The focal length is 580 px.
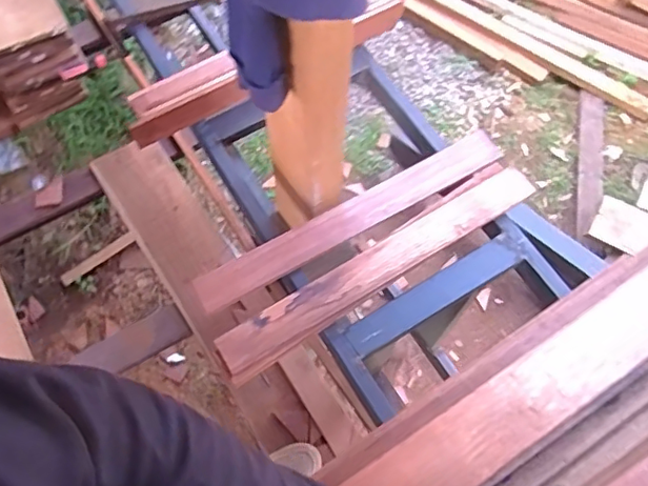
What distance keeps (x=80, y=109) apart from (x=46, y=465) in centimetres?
238.5

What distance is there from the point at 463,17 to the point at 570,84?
54.6cm

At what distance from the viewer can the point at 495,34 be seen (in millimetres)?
2583

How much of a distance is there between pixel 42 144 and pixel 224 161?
1562mm

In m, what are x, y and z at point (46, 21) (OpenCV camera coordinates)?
(-0.648, -0.518, 1.333)

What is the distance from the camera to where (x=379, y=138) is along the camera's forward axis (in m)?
2.40

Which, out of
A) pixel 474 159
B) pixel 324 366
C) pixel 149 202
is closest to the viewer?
pixel 474 159

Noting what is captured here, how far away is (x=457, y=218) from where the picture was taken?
102.1 centimetres

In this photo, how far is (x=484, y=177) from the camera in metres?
1.07

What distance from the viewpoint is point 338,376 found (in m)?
1.23

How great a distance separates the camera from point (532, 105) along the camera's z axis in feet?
8.19

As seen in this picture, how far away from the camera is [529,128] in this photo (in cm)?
245.1

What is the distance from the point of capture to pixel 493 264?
101.9cm

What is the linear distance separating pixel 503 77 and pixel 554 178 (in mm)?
516

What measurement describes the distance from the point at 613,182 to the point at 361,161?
970 mm

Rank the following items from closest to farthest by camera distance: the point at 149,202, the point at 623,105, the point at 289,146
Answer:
the point at 289,146 < the point at 149,202 < the point at 623,105

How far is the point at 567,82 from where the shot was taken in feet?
8.18

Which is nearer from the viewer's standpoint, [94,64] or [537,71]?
[94,64]

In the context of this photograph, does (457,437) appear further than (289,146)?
No

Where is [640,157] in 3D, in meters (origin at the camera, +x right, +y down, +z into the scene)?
(1.227, -0.334, 2.346)

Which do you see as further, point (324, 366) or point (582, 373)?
point (324, 366)

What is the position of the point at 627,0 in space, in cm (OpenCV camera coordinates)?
(121.8, -97.6, 242.2)

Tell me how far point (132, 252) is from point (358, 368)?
147.3 cm
